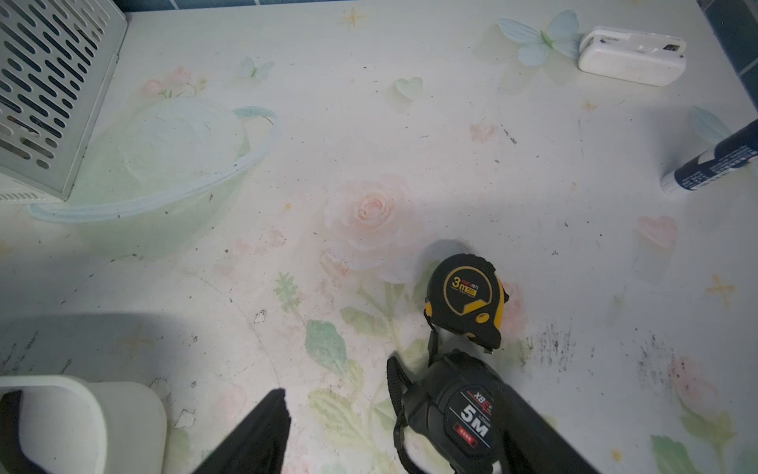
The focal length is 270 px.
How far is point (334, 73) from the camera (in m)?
0.336
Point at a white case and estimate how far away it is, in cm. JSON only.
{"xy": [627, 55], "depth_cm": 29.9}
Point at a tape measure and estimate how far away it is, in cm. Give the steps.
Position in the image: (467, 297)
Endpoints: (460, 334), (475, 255)
Size in pixels = √((475 - 460)² + (334 - 255)²) = 80 px
Physical size ≈ 6.1 cm
Depth = focal length × physical size / size in pixels = 270 × 6.1 / 80 = 20.6 cm
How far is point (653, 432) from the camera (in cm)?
21.2
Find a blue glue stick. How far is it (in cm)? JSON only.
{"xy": [688, 176], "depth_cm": 25.5}
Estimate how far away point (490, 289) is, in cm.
21.5
